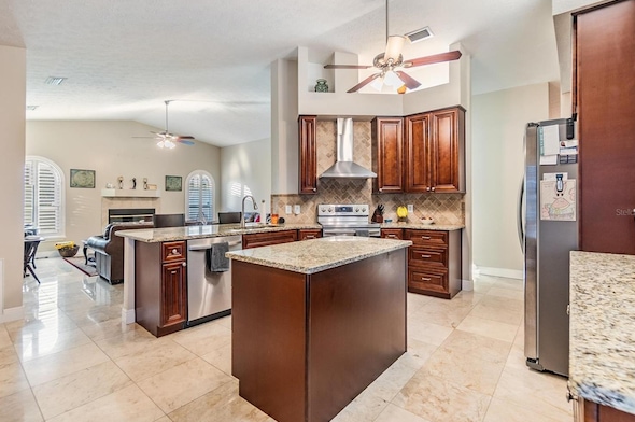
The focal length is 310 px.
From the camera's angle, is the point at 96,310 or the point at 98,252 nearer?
the point at 96,310

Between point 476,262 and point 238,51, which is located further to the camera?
point 476,262

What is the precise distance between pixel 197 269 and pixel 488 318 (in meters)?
3.04

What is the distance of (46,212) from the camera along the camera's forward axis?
7.29 metres

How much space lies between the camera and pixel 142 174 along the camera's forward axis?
8.97 meters

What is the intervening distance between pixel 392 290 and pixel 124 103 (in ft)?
22.9

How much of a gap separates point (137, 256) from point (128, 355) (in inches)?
39.3

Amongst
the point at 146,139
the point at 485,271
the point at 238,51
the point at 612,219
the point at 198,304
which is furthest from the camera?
the point at 146,139

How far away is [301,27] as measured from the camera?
3766mm

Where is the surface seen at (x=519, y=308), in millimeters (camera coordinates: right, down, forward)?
(2292, 1109, 3574)

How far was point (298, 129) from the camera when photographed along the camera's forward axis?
4561 mm

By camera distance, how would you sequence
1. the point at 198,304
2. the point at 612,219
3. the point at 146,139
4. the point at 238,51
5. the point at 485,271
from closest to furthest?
the point at 612,219, the point at 198,304, the point at 238,51, the point at 485,271, the point at 146,139

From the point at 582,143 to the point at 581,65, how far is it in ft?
1.57

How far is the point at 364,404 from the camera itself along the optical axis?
6.14 ft

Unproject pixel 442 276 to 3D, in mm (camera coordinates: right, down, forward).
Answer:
(1592, 830, 3977)

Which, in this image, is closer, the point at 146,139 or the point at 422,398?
the point at 422,398

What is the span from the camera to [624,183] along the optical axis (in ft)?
5.95

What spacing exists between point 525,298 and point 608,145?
115 cm

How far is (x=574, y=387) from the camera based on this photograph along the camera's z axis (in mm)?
523

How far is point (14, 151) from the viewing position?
3240 mm

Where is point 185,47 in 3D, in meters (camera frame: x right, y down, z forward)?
(-1.72, -2.12, 3.98)

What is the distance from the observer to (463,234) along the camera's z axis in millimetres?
4353

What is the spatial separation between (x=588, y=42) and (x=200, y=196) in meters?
10.2
